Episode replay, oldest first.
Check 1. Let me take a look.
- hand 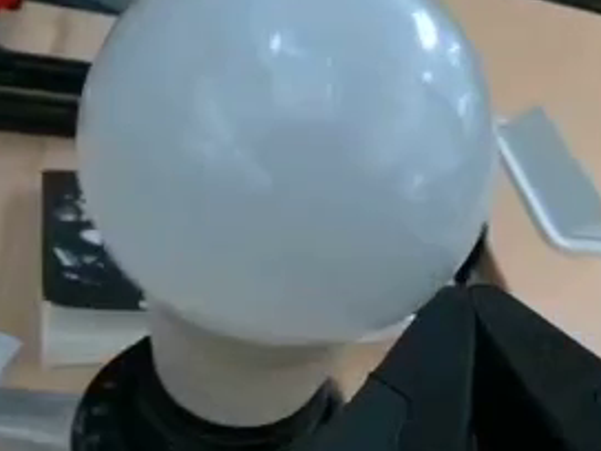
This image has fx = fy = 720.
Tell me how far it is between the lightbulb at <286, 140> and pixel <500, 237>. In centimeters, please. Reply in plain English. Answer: Estimated: 48.1cm.
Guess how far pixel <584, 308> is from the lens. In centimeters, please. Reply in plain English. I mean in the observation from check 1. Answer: Its depth is about 51.0cm.
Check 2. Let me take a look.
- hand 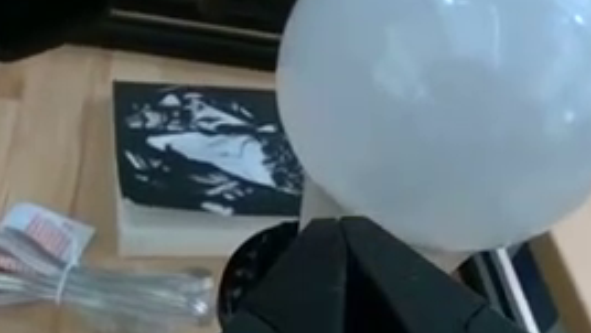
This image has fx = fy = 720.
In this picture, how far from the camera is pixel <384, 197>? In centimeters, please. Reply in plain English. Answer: 13.1cm or so.
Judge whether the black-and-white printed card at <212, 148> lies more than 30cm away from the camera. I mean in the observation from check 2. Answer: Yes
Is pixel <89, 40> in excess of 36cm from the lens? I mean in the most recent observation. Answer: Yes
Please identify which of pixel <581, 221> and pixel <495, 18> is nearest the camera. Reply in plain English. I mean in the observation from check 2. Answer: That's pixel <495, 18>.
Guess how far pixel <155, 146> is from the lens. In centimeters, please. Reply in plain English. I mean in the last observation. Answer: Estimated at 45.0cm.
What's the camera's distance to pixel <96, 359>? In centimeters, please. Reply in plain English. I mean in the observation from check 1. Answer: Looks like 39.2cm.
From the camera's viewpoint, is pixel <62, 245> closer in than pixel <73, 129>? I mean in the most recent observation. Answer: Yes
